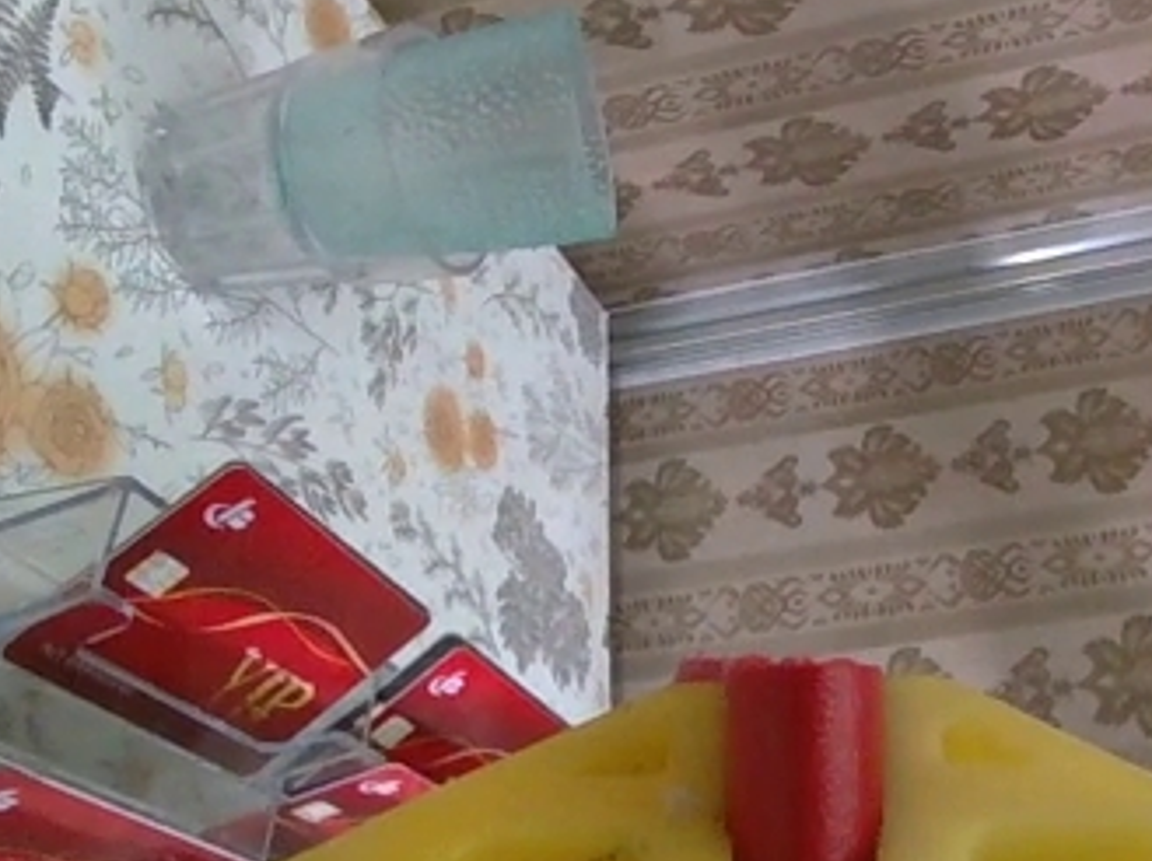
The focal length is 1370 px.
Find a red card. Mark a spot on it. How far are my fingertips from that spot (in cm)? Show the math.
Where the fingertips would meet: at (808, 753), depth: about 9.4 cm
Red card: at (253, 617), depth: about 28.9 cm
Ahead = object depth - fingertip depth = 28.9 - 9.4 = 19.5 cm
Right of the fingertips: about -11.4 cm
Down from the fingertips: about 4.3 cm
Distance = sqrt(ahead^2 + right^2 + down^2) = sqrt(19.5^2 + (-11.4)^2 + 4.3^2) = 23.0 cm
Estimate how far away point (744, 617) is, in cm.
82.1
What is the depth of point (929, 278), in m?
0.878
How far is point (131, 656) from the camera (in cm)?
27.1
